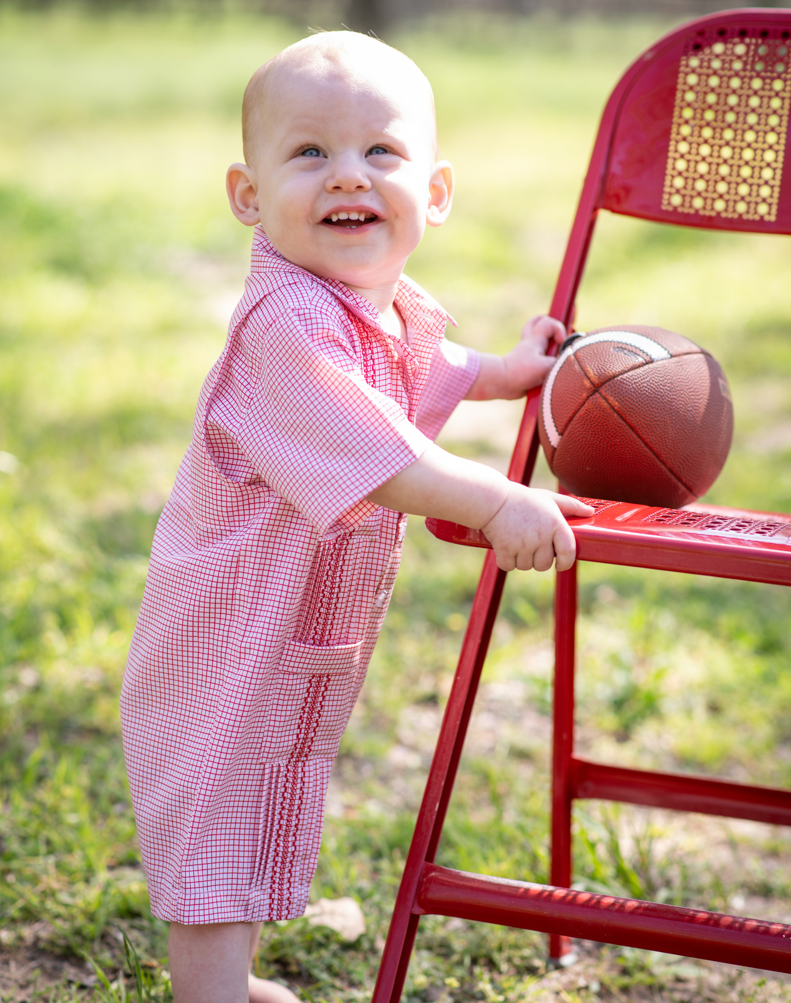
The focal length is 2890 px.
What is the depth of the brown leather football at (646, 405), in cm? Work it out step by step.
Edge pixels: (538, 418), (732, 418)
Actual size ≈ 13.7 cm
Size in the image = 732 - 538 = 194 px
Depth = focal length × actual size / size in the image = 2890 × 13.7 / 194 = 204.1 cm
